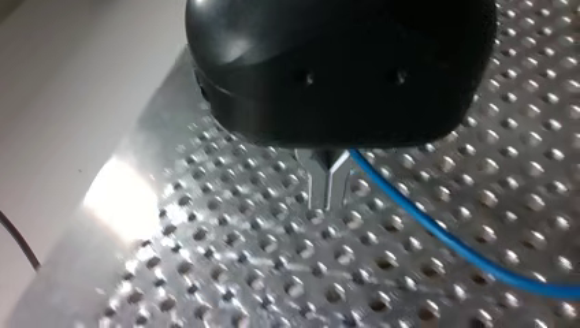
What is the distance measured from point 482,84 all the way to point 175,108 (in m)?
0.204

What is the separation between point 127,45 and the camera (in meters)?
1.767

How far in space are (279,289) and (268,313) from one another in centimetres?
1.2

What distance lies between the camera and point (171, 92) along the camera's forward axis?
1.031 feet

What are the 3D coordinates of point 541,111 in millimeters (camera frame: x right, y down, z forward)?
(132, -35, 224)

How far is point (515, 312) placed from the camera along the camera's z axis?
170 millimetres

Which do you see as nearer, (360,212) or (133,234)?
(360,212)

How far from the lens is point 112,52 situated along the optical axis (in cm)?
176.7

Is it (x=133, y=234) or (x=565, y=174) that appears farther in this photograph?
(x=133, y=234)

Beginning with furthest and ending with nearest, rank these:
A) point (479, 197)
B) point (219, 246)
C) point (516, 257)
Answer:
point (219, 246)
point (479, 197)
point (516, 257)

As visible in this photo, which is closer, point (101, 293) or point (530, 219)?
point (530, 219)

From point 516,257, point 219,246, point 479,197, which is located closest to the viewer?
point 516,257

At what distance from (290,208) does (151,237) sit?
0.082m

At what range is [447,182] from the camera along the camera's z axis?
0.696ft

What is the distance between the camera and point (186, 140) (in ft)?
0.914

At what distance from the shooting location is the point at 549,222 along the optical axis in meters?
0.188

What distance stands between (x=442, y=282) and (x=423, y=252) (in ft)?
0.052

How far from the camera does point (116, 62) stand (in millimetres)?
1717

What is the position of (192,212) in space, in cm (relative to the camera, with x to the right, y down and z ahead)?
(-5.9, 2.1, 24.1)

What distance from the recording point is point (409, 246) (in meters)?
0.197

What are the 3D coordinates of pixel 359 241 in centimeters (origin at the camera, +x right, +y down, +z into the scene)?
(3.2, 3.2, 20.4)

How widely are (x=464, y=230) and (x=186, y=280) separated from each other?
14.0cm

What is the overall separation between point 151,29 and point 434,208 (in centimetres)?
185.6
